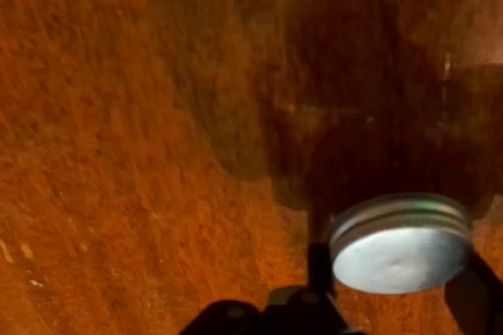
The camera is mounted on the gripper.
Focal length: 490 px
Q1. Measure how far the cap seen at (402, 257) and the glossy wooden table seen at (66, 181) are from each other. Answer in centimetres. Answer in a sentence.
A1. The vector from the cap to the glossy wooden table has a length of 11.4 centimetres.

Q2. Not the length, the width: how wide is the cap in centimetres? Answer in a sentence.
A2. In reality, the cap is 4.0 centimetres wide.

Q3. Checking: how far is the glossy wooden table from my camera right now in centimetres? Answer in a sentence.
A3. The estimated depth of the glossy wooden table from the camera is 16.7 centimetres.

